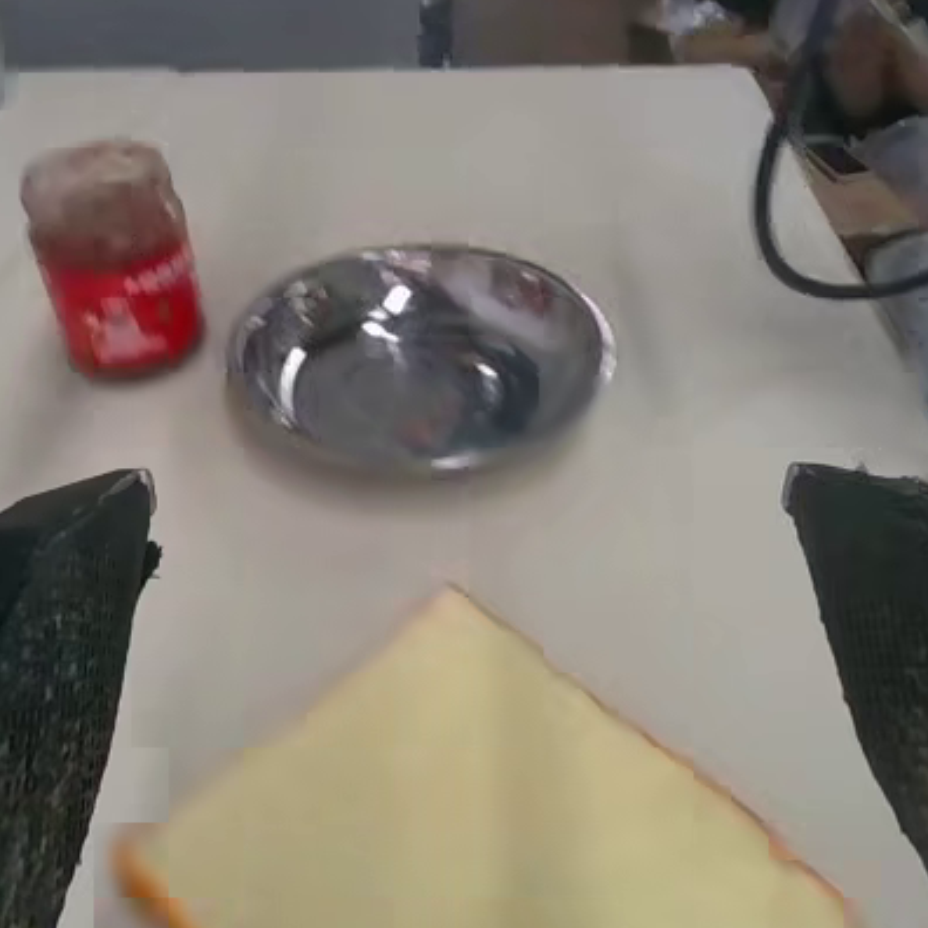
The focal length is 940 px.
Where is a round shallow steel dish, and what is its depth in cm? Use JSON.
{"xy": [422, 362], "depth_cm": 35.8}
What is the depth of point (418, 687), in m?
0.233
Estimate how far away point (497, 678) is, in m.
0.234
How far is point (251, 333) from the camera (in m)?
0.347
